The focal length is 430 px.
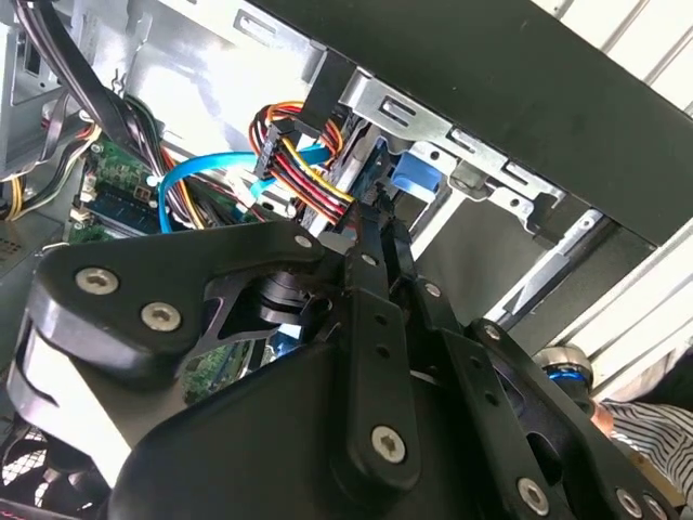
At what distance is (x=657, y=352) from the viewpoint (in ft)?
1.366

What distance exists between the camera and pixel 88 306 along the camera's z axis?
6.5 cm

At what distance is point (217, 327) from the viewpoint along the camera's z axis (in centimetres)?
9.6

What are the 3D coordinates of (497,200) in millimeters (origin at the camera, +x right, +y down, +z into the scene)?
(57, -21, 160)

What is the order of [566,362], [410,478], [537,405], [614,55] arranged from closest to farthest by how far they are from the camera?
[410,478], [537,405], [614,55], [566,362]

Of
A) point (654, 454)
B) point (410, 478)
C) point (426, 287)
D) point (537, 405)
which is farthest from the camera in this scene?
point (654, 454)

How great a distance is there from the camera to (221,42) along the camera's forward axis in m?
0.278

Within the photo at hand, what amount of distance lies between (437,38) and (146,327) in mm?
103

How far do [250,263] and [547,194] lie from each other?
0.110m

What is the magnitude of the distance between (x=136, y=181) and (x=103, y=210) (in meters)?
0.032

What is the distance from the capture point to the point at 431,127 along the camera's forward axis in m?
0.134

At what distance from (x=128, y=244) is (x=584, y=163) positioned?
0.428 feet

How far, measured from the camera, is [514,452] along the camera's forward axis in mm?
74

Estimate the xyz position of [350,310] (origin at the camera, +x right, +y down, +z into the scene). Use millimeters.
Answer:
(1, 11, 91)

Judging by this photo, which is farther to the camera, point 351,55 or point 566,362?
point 566,362

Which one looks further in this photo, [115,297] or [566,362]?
[566,362]

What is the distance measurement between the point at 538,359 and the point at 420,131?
35.0 centimetres

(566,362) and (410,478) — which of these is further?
(566,362)

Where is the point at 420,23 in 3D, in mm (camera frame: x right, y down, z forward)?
(20, -63, 114)

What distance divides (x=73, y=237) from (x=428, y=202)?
305 mm

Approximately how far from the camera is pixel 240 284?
95mm

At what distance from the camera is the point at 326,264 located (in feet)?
0.374

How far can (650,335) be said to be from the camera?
40.4cm
